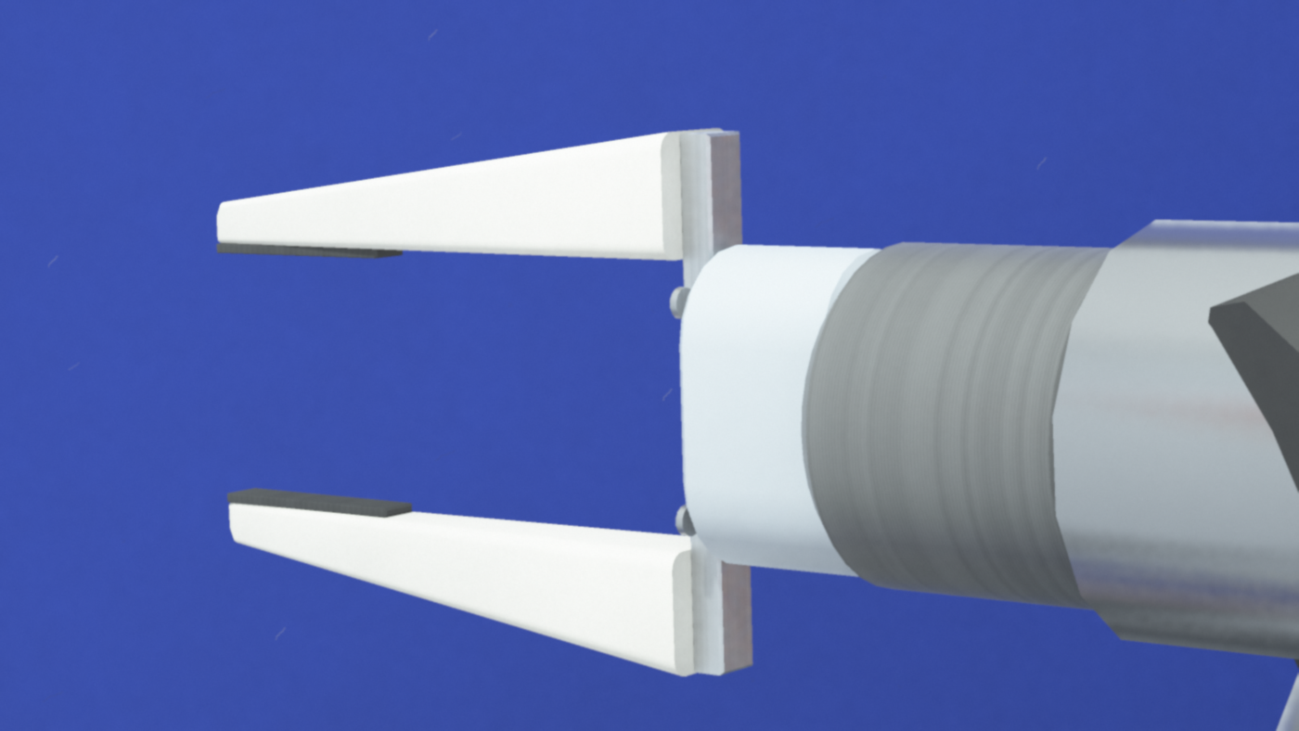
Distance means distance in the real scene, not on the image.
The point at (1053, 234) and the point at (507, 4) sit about 0.29 meters from each other.
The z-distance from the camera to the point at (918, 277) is 0.48 meters.
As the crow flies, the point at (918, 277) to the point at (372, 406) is 1.11 meters.
